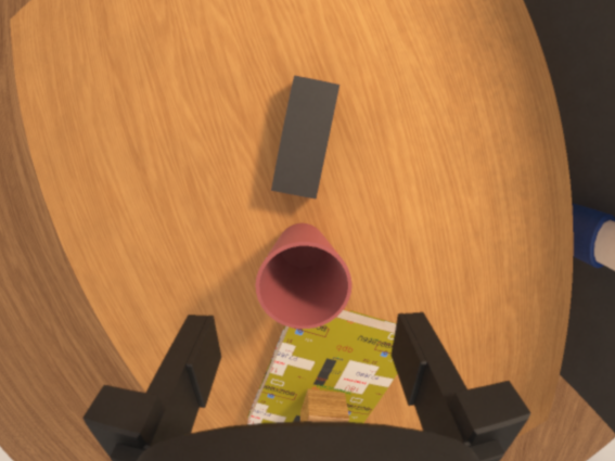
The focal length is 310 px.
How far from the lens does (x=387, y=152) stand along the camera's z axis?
1.047ft

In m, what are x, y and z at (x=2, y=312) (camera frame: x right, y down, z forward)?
(-1.972, 0.529, 1.272)

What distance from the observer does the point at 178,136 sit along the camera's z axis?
1.007ft

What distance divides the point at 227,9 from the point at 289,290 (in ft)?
1.007

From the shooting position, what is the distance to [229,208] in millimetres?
329

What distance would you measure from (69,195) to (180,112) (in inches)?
7.37

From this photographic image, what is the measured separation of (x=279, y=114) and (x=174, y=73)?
0.128 meters

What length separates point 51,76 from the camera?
0.900ft

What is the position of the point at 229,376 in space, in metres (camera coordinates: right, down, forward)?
(-0.107, 0.201, 0.387)

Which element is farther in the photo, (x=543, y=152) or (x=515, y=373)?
(x=515, y=373)

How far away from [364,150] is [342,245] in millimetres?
107

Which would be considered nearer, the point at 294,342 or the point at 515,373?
the point at 294,342

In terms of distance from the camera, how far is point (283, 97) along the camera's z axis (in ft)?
0.989

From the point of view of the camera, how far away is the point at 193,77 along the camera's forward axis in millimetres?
291

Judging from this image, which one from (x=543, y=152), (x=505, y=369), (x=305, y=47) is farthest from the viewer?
(x=505, y=369)

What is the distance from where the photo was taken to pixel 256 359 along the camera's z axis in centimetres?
38.0

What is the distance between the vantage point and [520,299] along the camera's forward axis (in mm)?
375

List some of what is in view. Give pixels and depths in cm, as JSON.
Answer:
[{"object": "cube", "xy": [324, 407], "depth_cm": 33.2}, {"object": "book", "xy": [328, 367], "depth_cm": 35.3}, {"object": "block", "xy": [305, 137], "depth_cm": 28.5}, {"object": "cup", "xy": [303, 279], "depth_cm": 31.9}]
